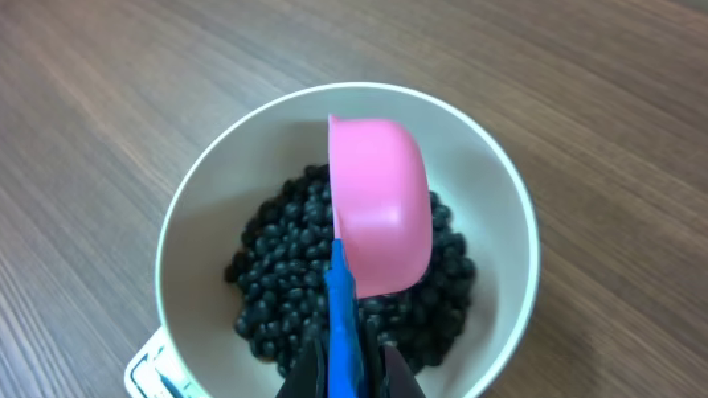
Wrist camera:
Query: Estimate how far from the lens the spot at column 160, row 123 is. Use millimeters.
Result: 368 millimetres
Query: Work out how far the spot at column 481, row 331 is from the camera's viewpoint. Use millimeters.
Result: 197 millimetres
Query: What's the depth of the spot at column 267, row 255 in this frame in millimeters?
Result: 236 millimetres
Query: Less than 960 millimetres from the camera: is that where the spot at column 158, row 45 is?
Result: yes
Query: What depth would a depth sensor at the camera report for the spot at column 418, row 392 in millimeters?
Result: 71 millimetres
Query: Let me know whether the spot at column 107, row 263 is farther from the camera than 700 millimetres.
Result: no
